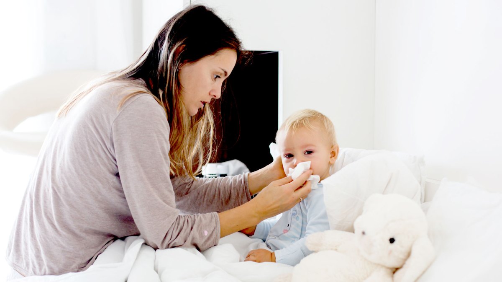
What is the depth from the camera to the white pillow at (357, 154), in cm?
125.8
